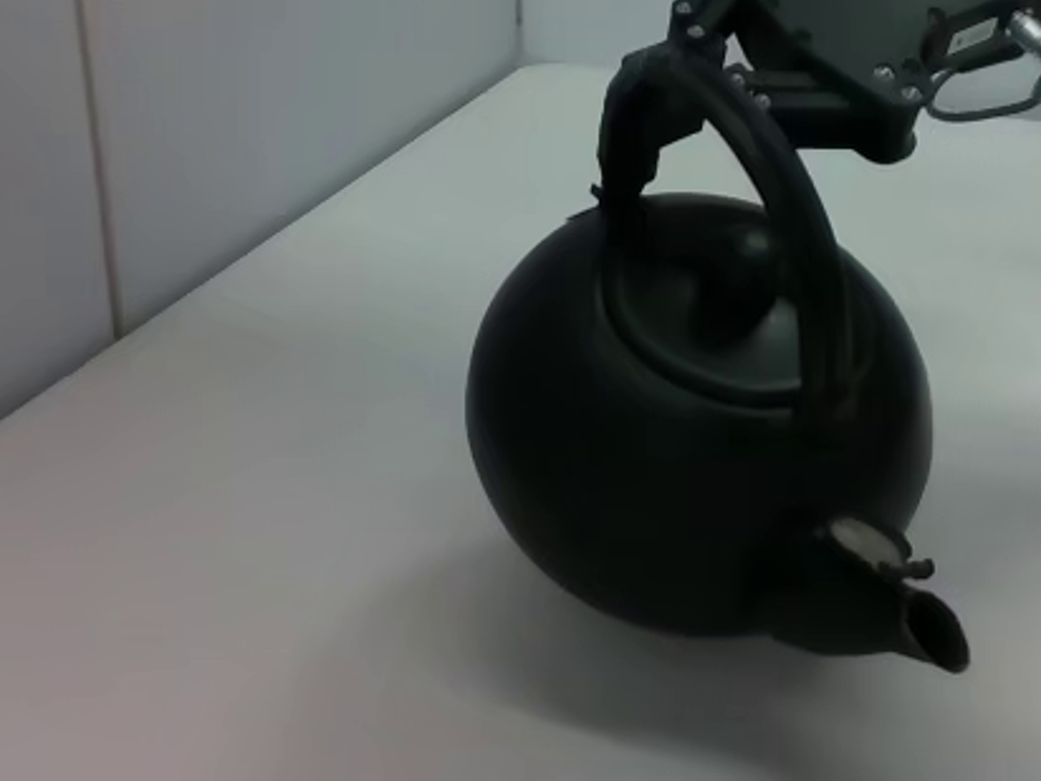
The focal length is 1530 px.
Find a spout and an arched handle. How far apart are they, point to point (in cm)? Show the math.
Spout: pixel (845, 597), depth ≈ 36.5 cm
Arched handle: pixel (648, 122), depth ≈ 39.9 cm
Gap across the image ≈ 12.2 cm
Depth gap = 39.9 - 36.5 = 3.4 cm
Straight-line distance = sqrt(gap across the image^2 + depth gap^2) = sqrt(12.2^2 + 3.4^2) = 12.7 cm
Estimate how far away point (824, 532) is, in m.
0.371
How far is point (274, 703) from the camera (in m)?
0.434
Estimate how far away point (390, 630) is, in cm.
46.3
